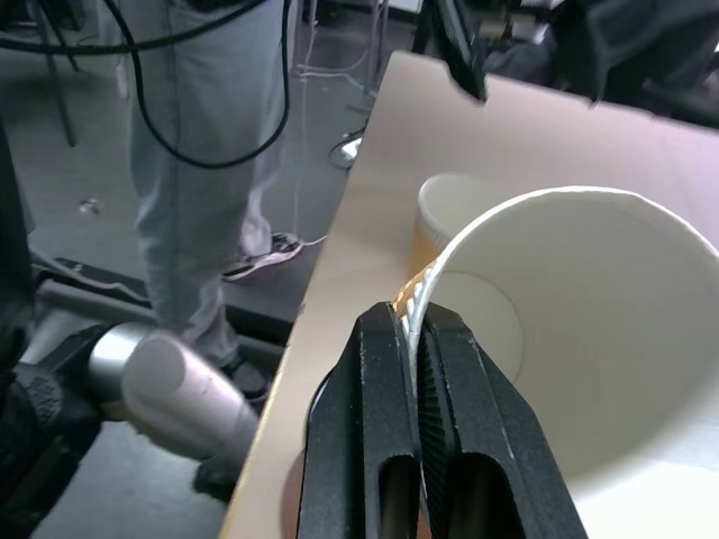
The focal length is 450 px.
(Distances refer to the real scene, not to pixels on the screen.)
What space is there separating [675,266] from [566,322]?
42mm

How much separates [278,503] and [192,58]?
51.3 cm

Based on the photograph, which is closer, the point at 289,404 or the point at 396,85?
the point at 289,404

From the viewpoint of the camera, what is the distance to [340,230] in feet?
1.319

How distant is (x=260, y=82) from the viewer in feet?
2.031

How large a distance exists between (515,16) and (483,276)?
0.197m

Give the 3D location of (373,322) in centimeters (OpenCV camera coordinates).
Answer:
(0.3, 0.9, 7.7)

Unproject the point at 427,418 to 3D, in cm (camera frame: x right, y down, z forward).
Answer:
(1.1, 2.3, 6.9)

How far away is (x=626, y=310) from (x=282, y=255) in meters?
1.213

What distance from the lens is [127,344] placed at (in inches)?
15.61

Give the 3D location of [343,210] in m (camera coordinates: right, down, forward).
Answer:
(-0.010, -0.056, 0.420)

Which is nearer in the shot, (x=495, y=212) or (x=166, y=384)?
(x=495, y=212)

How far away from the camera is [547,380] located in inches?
5.62

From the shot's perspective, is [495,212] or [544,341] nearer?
[495,212]

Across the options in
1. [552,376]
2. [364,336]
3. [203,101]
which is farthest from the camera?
[203,101]

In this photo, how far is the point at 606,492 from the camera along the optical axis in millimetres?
108

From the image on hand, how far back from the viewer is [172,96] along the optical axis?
0.567m

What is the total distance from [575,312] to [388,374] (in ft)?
0.289

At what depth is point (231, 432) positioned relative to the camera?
1.527 ft

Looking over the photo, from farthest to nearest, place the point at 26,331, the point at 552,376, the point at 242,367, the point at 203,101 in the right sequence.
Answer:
the point at 242,367 → the point at 203,101 → the point at 26,331 → the point at 552,376

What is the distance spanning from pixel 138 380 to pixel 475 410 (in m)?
0.394

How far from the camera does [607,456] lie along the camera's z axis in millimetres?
114

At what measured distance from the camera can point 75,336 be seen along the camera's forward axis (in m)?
0.402
